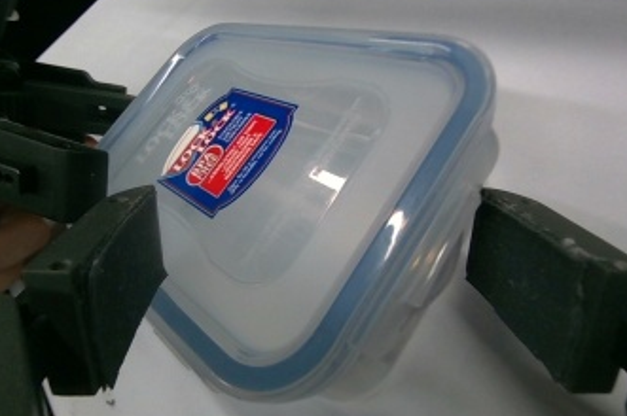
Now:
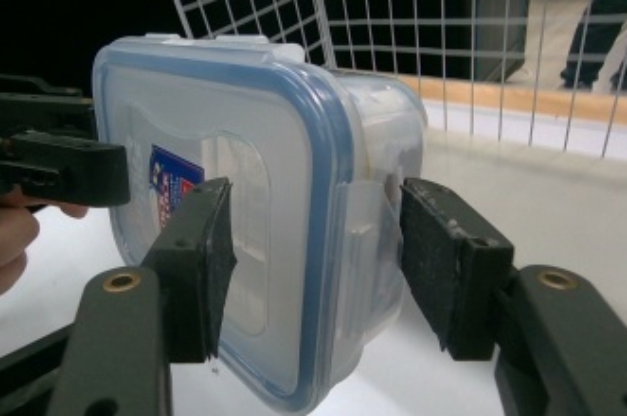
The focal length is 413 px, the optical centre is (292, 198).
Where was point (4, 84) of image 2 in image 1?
moved
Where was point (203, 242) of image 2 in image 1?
on the gripper
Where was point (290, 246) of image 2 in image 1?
moved
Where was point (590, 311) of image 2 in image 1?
on the gripper
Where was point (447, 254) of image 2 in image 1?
on the gripper
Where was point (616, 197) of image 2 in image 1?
out of view
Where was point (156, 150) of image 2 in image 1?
moved
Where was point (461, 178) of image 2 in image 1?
out of view
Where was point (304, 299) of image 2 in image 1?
moved
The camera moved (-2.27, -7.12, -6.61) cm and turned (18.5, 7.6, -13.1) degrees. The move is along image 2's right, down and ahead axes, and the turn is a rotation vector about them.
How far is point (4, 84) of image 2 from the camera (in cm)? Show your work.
Same point in image 1: it moved, so can't triangulate
Depth by eye: about 19.9 cm
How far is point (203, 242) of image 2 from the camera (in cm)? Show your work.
Same point in image 1: it moves with the camera, so can't triangulate
Depth by eye: about 7.1 cm
